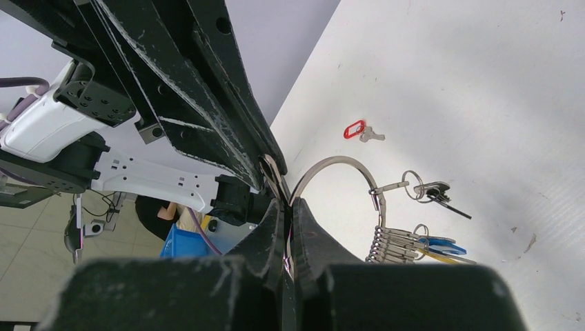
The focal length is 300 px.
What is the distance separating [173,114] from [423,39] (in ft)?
1.25

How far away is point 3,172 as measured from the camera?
1.290 feet

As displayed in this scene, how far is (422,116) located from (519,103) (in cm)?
10.9

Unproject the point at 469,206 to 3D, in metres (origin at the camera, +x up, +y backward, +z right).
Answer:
(-0.039, -0.297, 0.177)

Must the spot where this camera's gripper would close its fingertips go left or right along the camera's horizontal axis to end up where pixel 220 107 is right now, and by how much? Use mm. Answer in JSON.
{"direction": "left", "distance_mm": 33}

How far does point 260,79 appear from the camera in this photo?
0.77 meters

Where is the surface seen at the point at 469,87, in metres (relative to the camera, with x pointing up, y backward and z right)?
(0.091, -0.335, 0.200)

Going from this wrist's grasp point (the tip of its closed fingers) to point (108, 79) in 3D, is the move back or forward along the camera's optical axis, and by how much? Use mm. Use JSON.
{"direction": "forward", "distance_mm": 102}

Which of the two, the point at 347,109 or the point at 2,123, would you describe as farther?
the point at 347,109

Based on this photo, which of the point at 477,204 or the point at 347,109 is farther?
the point at 347,109

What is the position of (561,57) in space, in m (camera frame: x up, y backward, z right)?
(0.100, -0.266, 0.242)

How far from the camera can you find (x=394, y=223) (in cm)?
36.8

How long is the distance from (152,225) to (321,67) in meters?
2.56

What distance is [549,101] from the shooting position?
263 millimetres

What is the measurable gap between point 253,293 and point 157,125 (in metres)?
0.17

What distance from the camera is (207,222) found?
3.382 ft

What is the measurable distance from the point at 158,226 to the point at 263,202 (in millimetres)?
2424

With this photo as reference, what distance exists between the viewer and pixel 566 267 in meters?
0.22

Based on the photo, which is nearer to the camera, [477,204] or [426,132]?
[477,204]

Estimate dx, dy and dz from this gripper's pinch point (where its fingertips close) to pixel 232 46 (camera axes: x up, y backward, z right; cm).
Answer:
(7.9, -0.1, -2.9)

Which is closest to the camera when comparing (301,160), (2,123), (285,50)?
(2,123)

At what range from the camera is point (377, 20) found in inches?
20.72

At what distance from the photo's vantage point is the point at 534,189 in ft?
0.83

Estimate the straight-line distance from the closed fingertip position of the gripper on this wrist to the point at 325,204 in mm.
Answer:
359

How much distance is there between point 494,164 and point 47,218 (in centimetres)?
274.3

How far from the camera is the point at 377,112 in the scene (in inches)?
17.95

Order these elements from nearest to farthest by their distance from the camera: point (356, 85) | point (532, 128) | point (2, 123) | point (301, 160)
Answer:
point (532, 128) → point (2, 123) → point (356, 85) → point (301, 160)
